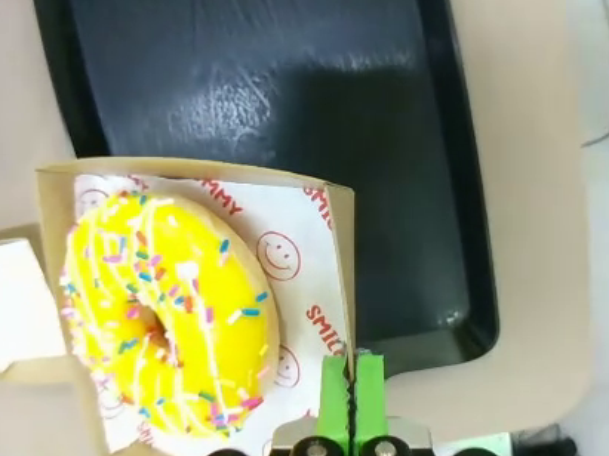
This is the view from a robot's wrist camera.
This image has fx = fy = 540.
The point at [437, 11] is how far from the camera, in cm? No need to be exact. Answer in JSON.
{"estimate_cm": 32}
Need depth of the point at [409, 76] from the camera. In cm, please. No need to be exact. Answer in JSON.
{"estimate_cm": 35}
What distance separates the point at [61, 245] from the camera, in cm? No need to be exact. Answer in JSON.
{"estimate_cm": 19}
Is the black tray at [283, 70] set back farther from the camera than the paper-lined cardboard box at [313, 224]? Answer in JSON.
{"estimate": true}
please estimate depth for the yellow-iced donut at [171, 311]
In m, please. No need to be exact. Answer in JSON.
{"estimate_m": 0.16}
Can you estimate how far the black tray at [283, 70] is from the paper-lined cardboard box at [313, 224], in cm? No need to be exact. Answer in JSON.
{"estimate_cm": 24}
